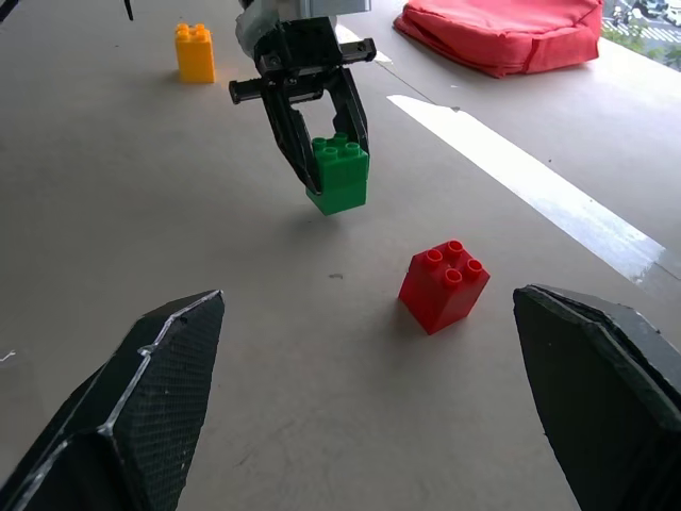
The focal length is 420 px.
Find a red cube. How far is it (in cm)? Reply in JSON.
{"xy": [445, 281], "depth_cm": 20.4}
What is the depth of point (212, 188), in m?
0.29
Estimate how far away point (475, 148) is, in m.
0.36
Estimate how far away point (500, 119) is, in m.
0.40
